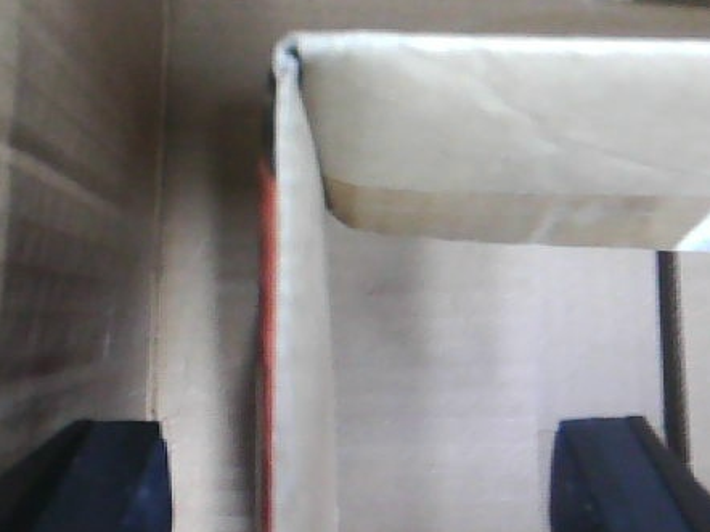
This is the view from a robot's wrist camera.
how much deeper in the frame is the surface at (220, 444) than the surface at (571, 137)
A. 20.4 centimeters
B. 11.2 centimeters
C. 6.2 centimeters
B.
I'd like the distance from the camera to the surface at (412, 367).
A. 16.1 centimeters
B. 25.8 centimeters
B.
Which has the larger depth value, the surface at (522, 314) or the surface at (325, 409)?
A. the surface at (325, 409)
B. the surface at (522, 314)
B.
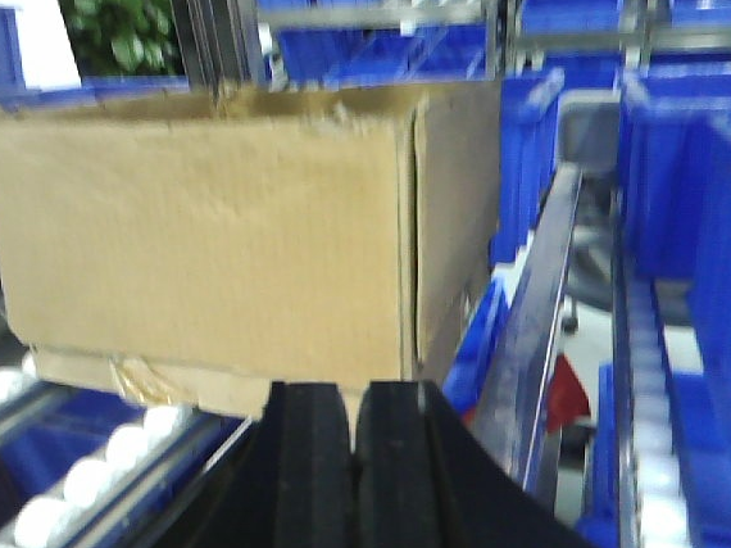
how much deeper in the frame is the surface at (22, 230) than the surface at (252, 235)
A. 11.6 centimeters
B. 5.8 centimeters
B.
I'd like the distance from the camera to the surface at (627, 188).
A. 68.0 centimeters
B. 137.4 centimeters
A.
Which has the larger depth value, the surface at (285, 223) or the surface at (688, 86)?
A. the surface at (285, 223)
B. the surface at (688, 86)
B.
